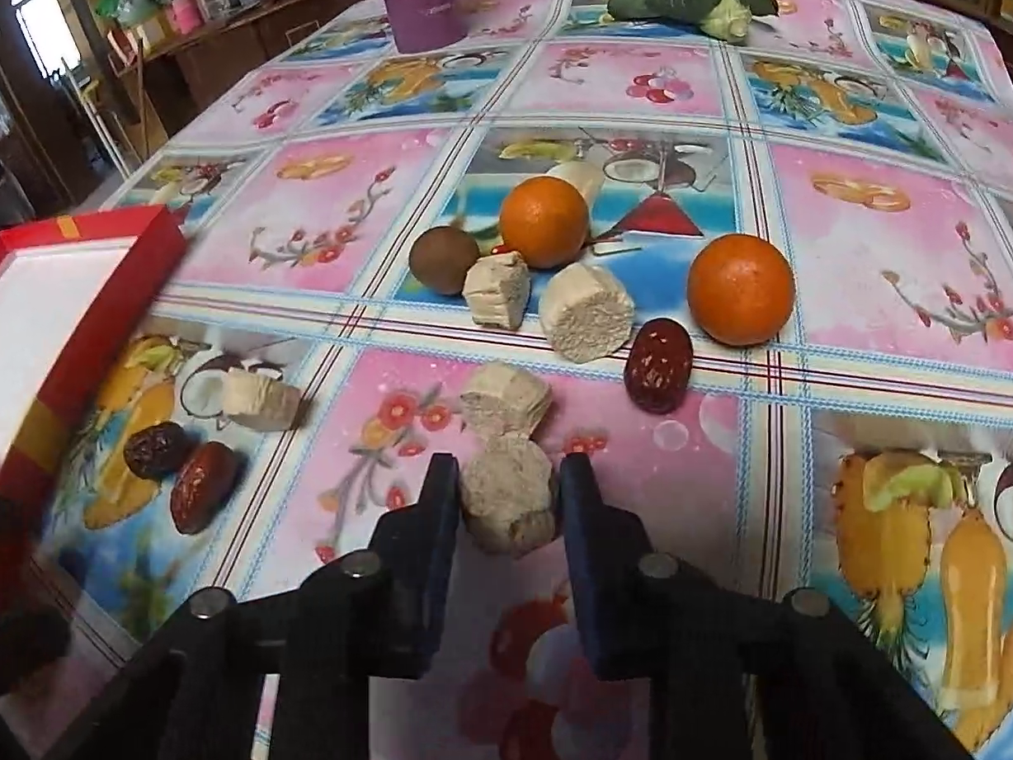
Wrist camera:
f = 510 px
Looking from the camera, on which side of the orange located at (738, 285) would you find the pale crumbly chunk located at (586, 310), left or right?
left

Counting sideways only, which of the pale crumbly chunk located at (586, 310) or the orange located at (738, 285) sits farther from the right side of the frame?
the pale crumbly chunk

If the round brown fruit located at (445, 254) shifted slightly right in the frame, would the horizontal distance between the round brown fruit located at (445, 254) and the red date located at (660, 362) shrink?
yes

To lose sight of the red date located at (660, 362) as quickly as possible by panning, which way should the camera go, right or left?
left

